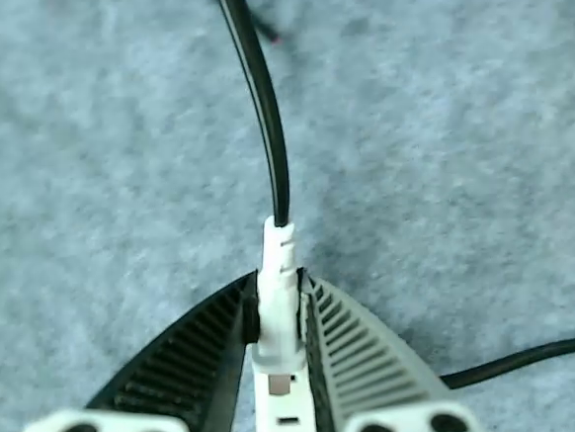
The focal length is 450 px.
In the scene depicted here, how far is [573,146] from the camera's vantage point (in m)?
0.123

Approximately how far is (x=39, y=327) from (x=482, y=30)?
166 mm

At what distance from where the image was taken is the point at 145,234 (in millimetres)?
139

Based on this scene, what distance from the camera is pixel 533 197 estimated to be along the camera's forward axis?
0.130 meters

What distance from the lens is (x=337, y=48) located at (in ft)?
0.369

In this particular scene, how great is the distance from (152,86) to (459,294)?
0.113m

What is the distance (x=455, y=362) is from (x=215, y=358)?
99mm

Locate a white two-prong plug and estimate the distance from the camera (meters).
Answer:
(279, 331), 0.130 meters

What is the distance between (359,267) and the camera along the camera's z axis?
0.466 feet

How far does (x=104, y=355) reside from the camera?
161 millimetres

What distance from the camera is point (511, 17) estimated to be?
109 millimetres

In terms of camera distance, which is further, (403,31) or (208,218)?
(208,218)

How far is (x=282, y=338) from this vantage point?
0.131 m

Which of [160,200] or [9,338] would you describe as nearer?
[160,200]

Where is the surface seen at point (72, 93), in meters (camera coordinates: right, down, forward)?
(-0.057, -0.032, 0.119)

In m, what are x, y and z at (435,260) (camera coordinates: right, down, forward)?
(0.047, 0.014, 0.140)

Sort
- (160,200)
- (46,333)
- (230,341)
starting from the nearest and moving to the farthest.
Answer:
(230,341) < (160,200) < (46,333)

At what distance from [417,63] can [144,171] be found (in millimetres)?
80
